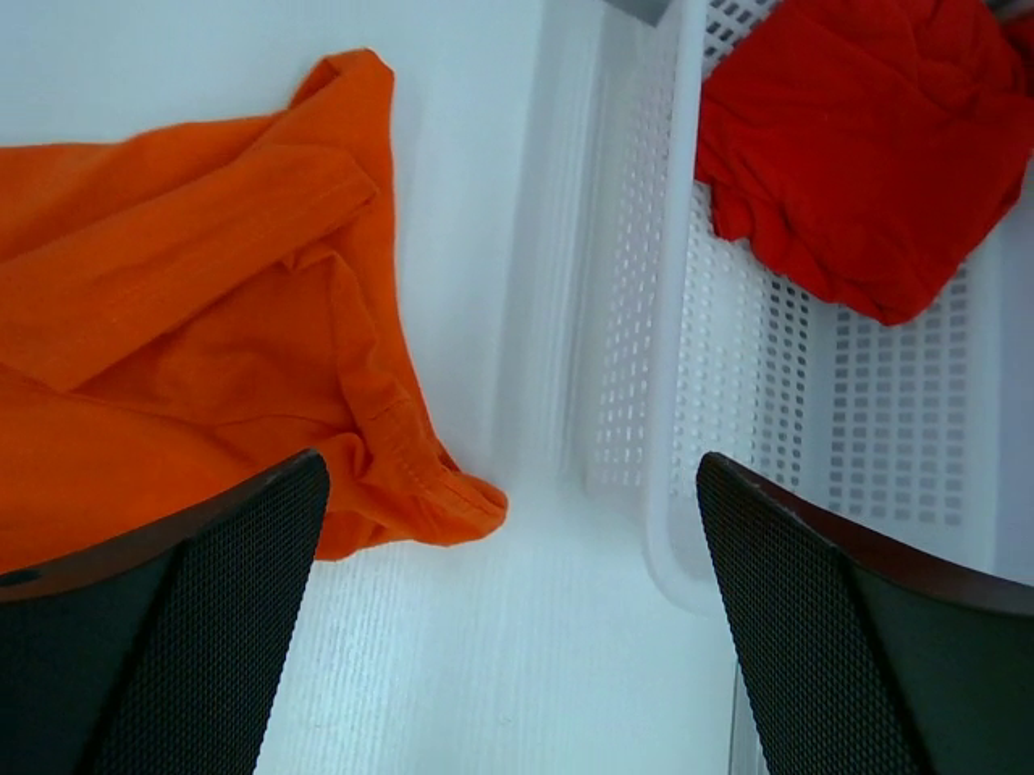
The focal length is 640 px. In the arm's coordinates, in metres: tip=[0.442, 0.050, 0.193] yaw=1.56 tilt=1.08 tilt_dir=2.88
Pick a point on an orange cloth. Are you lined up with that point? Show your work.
Orange cloth: at (202, 330)
Spot straight below the gripper: (384, 470)
Error right in the image ≈ -0.073 m
Error up in the image ≈ 0.058 m
Image right, in the arm's axes = (cos(yaw), sin(yaw)) = (cos(1.56), sin(1.56)) = (0.011, 1.000)
Image up, in the arm's axes = (-sin(yaw), cos(yaw)) = (-1.000, 0.011)
Move = error right × image right + error up × image up = -0.073 × (0.011, 1.000) + 0.058 × (-1.000, 0.011) = (-0.059, -0.072) m
Goal = tip + move = (0.442, 0.050) + (-0.059, -0.072) = (0.383, -0.022) m
Distance to move = √((-0.059)² + (-0.072)²) = 0.093 m
Lined up (within 0.02 m)? 0.093 ≥ 0.02, so no
